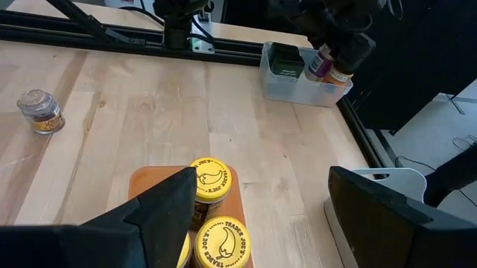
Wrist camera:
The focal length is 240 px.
The approach-axis offset between the TCP and the black lid at 355,51 is 0.344 metres.
From the fingertips, the distance to the spice jar at 37,104 comes to 0.359 metres.
To point right at the black lid at 355,51, I need to shift 0.187 metres to the right and 0.045 metres up.
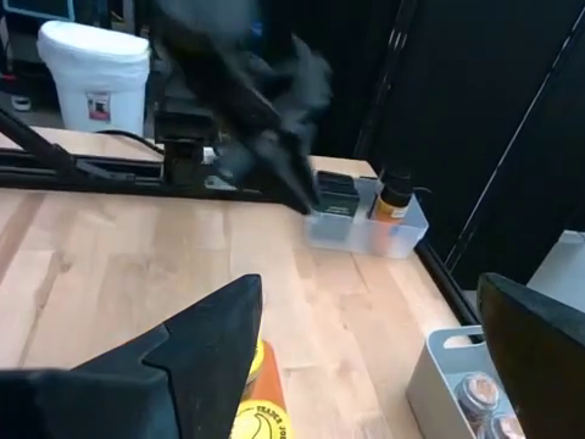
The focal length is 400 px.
The approach-axis offset between the TCP and the jar at 478,394 is 0.199 metres.
To point right at the jar at 478,394, I need to shift 0.128 metres to the right and 0.231 metres down.
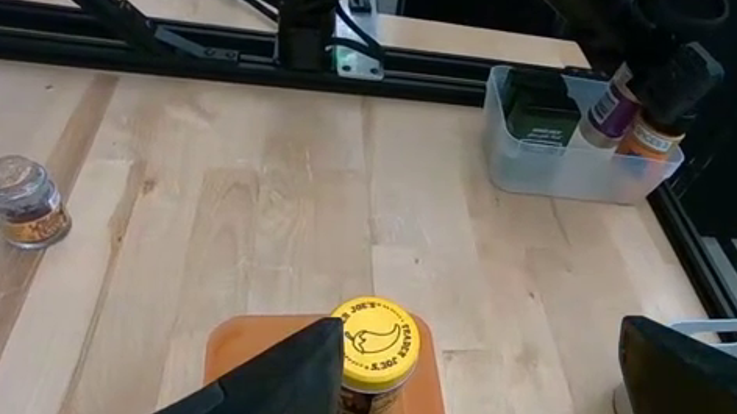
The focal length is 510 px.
The approach-axis offset between the TCP and the spice jar at 16,191 is 0.221 metres.
